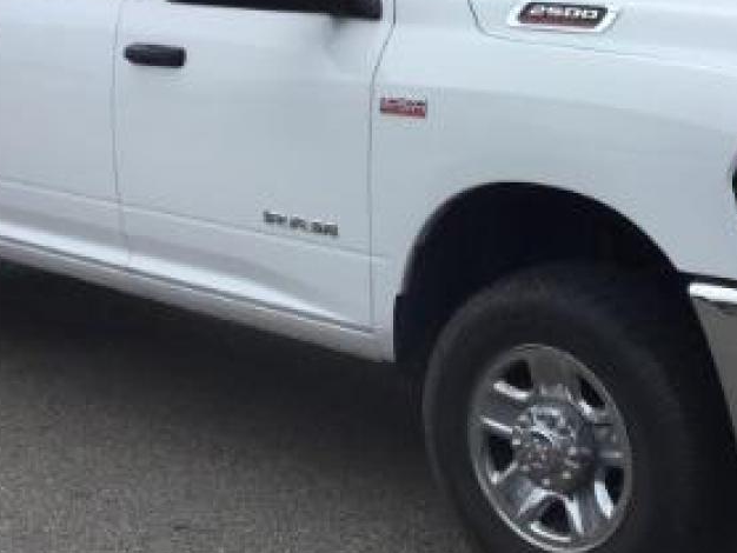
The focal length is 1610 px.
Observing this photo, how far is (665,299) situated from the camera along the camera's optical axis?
3.62m

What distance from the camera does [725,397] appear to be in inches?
134

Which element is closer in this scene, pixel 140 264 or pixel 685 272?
pixel 685 272

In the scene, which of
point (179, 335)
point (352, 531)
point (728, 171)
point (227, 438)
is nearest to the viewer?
point (728, 171)

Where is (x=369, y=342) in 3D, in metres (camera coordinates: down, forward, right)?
(0.17, 4.23, 0.00)

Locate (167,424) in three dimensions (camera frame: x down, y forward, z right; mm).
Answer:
(490, 5423, -666)

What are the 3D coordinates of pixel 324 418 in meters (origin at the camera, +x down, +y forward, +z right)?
(0.48, 5.46, -0.15)

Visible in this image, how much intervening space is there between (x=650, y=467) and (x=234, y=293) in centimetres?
147

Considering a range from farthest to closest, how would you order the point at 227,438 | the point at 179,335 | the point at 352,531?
the point at 179,335, the point at 227,438, the point at 352,531

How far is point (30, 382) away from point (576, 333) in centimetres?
290

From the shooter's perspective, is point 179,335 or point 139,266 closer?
point 139,266

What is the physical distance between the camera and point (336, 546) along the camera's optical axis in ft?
14.2

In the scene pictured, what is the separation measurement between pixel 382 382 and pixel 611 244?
206 centimetres

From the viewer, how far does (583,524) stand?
378cm

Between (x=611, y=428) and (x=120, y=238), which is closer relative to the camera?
(x=611, y=428)

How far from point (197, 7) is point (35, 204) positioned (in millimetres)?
1000

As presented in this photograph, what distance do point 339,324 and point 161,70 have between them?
93 centimetres

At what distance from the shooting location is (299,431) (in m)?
5.33

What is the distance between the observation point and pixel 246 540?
439 centimetres

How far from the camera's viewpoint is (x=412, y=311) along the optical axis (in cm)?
413

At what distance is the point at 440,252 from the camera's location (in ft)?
13.4

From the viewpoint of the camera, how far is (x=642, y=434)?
3.52 metres

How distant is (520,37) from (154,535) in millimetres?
1714
